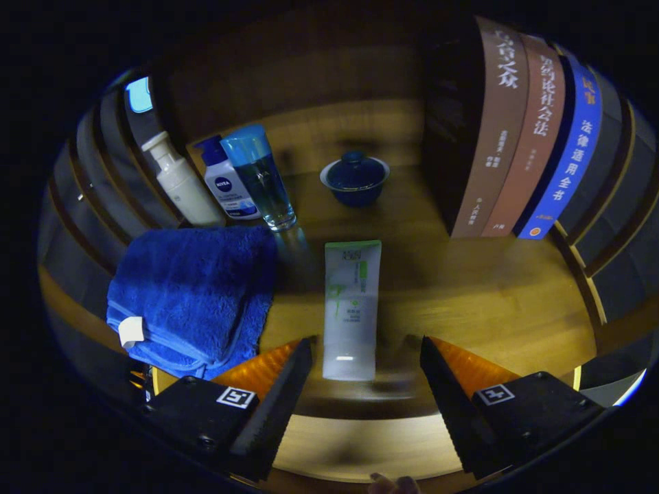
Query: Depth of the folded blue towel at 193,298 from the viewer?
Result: Approximately 0.122 meters.
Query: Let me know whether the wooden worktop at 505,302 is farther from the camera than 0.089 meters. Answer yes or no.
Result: yes
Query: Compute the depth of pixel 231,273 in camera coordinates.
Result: Pixel 231,273 sits about 0.148 meters away.
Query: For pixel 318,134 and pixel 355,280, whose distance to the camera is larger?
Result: Pixel 318,134 lies farther out.
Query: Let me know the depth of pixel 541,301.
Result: 0.119 meters or so.
